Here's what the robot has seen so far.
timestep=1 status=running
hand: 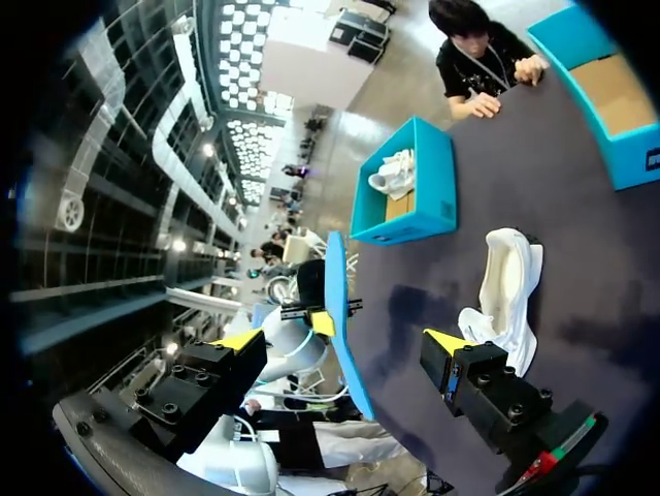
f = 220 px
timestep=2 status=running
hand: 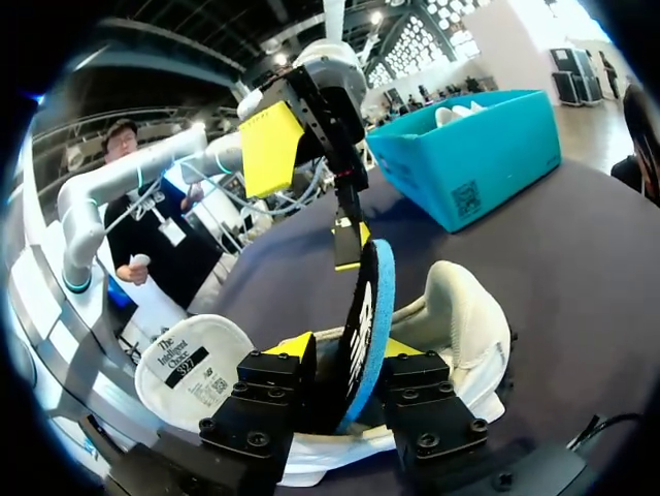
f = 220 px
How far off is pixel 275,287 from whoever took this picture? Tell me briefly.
It's 0.45 meters away.
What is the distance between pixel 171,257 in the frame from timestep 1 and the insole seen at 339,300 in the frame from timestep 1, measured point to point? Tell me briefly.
7.19 meters
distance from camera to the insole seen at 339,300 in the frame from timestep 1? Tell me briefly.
I'd say 0.24 meters.
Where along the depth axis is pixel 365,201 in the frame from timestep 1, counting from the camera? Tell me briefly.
That's 0.81 meters.
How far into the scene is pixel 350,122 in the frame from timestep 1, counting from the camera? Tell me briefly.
I'd say 4.59 meters.
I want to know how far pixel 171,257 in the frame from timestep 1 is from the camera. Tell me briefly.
The depth is 5.11 meters.
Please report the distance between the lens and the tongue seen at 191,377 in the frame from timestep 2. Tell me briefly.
It's 0.09 meters away.
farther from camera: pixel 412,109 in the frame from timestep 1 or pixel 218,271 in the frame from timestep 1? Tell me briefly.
Pixel 218,271 in the frame from timestep 1 is the more distant one.
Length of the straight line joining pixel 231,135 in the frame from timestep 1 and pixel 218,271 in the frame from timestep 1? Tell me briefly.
4.90 meters
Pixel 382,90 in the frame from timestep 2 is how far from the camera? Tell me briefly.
5.52 meters.
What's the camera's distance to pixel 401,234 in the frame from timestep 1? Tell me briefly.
Roughly 0.61 meters.
